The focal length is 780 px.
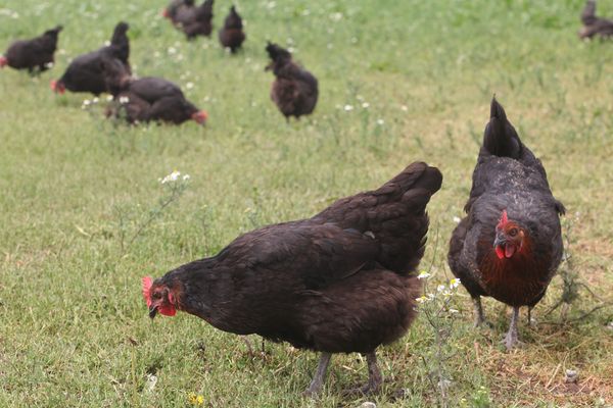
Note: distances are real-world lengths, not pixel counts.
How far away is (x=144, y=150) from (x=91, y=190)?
51.2 inches

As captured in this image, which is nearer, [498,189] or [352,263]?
[352,263]

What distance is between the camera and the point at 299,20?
1588 centimetres

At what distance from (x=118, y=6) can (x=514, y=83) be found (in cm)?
965

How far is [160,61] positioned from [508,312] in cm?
842

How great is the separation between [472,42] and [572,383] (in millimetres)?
10058

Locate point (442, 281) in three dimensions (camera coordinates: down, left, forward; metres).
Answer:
(0.55, -0.97, 5.57)

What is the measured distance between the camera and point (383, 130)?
919 cm

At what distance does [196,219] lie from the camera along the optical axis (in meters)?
6.14

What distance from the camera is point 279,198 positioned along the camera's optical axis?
22.7 ft

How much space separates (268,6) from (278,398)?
14.0 metres

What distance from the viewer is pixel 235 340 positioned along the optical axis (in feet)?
15.2

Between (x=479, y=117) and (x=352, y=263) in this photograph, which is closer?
(x=352, y=263)

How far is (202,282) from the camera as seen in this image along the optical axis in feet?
13.0

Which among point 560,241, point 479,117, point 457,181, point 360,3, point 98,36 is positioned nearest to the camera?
point 560,241

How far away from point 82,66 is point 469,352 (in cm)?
739

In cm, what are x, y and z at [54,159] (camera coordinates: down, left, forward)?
(-45, 257, 799)

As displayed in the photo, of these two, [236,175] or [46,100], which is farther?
[46,100]

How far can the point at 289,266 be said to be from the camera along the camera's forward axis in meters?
3.91

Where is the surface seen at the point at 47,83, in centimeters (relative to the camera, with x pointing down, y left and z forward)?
(-179, 382, 1153)

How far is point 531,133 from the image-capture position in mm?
9078

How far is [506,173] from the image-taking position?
5.11 meters

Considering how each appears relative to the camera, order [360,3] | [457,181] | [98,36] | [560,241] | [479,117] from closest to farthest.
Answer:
[560,241] → [457,181] → [479,117] → [98,36] → [360,3]
